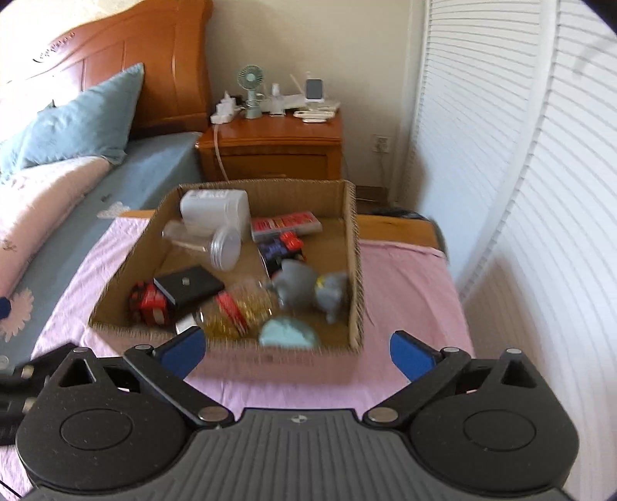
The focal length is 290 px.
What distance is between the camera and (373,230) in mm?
408

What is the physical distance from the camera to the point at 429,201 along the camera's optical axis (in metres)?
0.97

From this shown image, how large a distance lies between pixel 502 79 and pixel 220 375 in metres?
0.72

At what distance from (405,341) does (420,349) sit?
0.045 feet

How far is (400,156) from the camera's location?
3.942ft

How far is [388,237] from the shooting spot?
15.61 inches

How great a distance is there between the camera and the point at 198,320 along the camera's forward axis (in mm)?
246

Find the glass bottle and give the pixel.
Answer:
[239, 308]

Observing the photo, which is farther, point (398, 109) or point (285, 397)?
point (398, 109)

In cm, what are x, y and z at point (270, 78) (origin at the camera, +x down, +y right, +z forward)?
(-75.6, -12.6, 99.0)

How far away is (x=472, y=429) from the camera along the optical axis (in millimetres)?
46

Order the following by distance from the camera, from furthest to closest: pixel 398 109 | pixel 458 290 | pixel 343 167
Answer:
pixel 343 167
pixel 398 109
pixel 458 290

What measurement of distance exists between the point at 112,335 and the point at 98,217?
565 mm

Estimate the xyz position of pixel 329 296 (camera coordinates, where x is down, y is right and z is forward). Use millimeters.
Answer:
(29, 25, 259)

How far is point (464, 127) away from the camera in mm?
631

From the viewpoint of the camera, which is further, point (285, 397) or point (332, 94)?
point (332, 94)

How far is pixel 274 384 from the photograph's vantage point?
256mm

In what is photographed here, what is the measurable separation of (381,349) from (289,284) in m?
0.12
